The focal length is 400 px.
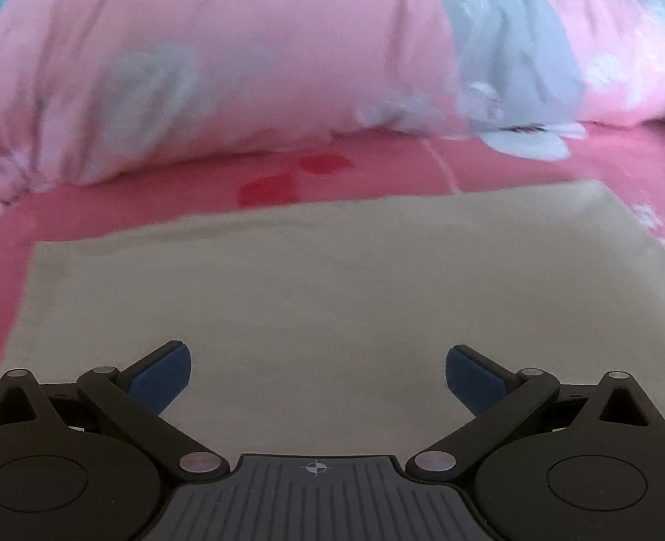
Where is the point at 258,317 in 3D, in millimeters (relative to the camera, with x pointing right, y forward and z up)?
(-39, 204, -25)

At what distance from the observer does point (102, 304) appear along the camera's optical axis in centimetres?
20.3

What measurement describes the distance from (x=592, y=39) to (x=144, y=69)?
0.440 meters

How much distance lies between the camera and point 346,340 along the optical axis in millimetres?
194

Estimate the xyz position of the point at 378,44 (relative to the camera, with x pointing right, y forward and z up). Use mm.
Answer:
(39, 287, 184)

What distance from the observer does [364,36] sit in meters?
0.279

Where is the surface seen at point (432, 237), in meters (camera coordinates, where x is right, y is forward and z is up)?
(0.064, 0.247, 0.021)

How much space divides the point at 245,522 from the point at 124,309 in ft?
0.616

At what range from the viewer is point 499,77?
323 millimetres

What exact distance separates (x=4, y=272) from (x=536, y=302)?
0.400 m

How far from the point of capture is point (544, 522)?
0.153 ft

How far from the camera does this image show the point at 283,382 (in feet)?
0.582

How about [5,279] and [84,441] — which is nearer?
[84,441]

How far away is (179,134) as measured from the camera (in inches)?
12.16

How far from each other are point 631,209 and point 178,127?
0.414m

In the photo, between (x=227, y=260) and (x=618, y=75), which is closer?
(x=227, y=260)

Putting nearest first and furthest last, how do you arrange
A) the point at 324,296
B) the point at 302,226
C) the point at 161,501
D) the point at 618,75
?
the point at 161,501
the point at 324,296
the point at 302,226
the point at 618,75

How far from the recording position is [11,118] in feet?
0.829

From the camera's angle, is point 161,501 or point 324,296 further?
point 324,296

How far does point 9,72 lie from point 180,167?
0.196 m

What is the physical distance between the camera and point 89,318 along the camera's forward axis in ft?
0.642

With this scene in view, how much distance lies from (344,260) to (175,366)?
0.132 m

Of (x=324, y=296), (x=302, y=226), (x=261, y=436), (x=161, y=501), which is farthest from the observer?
(x=302, y=226)
